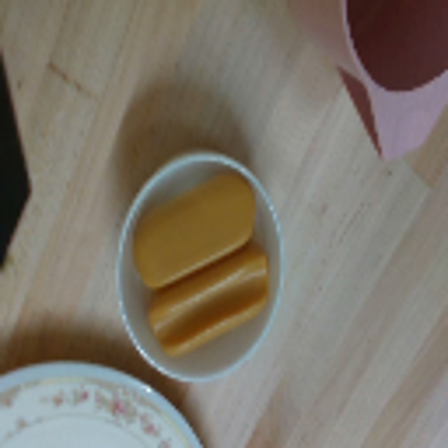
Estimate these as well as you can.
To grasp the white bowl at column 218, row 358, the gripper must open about 11cm.
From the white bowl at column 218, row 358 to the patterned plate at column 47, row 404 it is 14cm.
